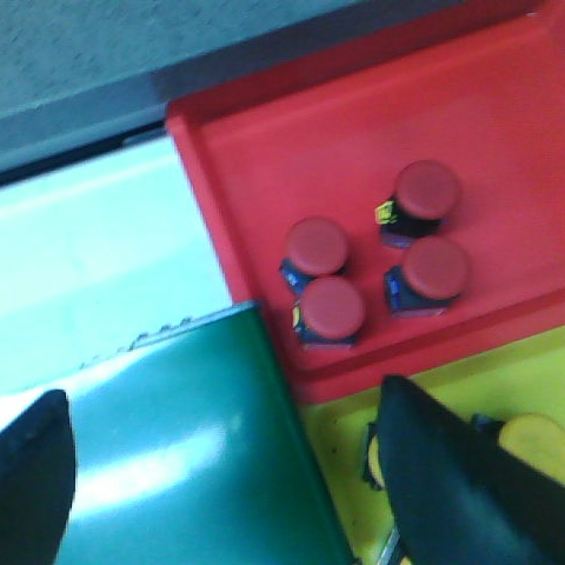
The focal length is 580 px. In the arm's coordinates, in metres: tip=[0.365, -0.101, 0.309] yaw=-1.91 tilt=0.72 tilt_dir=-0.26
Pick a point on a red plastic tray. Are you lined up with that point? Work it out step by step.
Red plastic tray: pixel (498, 102)
Spot straight below the gripper: (260, 465)
Gap right in the picture ≈ 0.188 m
Gap up in the picture ≈ 0.257 m
Picture right, in the arm's axes = (cos(yaw), sin(yaw)) = (cos(-1.91), sin(-1.91)) = (-0.333, -0.943)
Picture up, in the arm's axes = (-sin(yaw), cos(yaw)) = (0.943, -0.333)
Move = gap right × picture right + gap up × picture up = 0.188 × (-0.333, -0.943) + 0.257 × (0.943, -0.333) = (0.180, -0.263) m
New position = tip + move = (0.365, -0.101) + (0.180, -0.263) = (0.545, -0.364) m
Length of the move = √(0.180² + (-0.263)²) = 0.319 m
Lined up (within 0.02 m)? 0.319 ≥ 0.02, so no
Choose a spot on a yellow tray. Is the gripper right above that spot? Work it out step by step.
Yellow tray: pixel (545, 373)
Spot straight below the gripper: (260, 465)
Gap right in the picture ≈ 0.187 m
Gap up in the picture ≈ 0.056 m
Picture right, in the arm's axes = (cos(yaw), sin(yaw)) = (cos(-1.91), sin(-1.91)) = (-0.333, -0.943)
Picture up, in the arm's axes = (-sin(yaw), cos(yaw)) = (0.943, -0.333)
Move = gap right × picture right + gap up × picture up = 0.187 × (-0.333, -0.943) + 0.056 × (0.943, -0.333) = (-0.009, -0.195) m
New position = tip + move = (0.365, -0.101) + (-0.009, -0.195) = (0.356, -0.296) m
Length of the move = √((-0.009)² + (-0.195)²) = 0.195 m
Lined up (within 0.02 m)? 0.195 ≥ 0.02, so no
